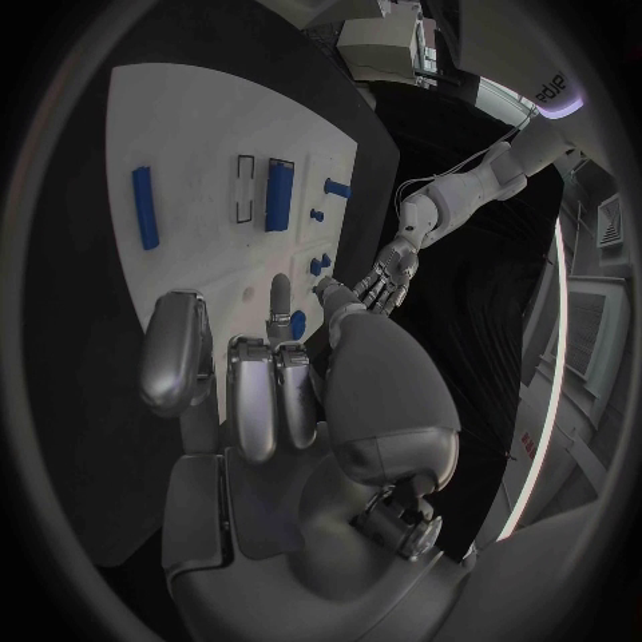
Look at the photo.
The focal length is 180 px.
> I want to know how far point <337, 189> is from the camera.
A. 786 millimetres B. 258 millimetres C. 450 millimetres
B
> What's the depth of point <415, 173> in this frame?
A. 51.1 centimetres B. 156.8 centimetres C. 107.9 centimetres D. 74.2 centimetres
C
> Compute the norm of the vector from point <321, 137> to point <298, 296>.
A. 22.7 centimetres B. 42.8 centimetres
A
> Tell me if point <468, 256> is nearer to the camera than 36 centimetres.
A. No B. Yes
A
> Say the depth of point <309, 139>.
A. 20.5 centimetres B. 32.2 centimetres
A
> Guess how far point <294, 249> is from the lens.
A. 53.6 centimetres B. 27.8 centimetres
B
